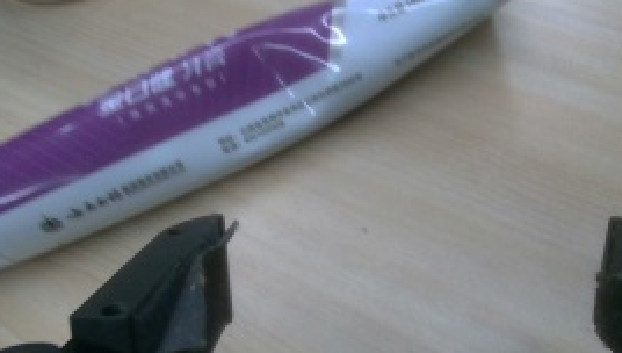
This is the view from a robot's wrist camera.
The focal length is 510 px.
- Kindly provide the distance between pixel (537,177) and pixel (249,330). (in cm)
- 9.4cm
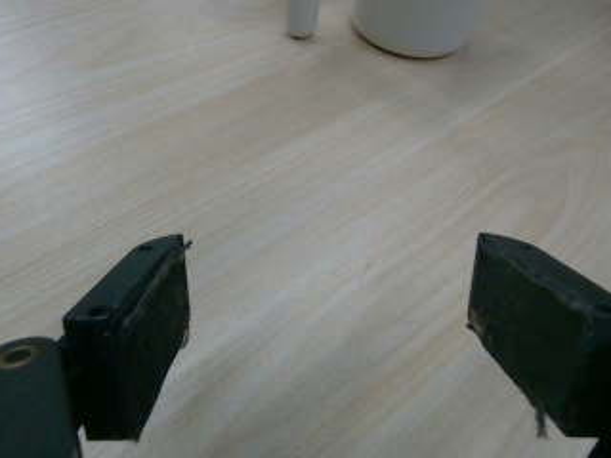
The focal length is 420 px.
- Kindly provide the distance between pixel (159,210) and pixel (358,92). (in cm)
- 11.4cm
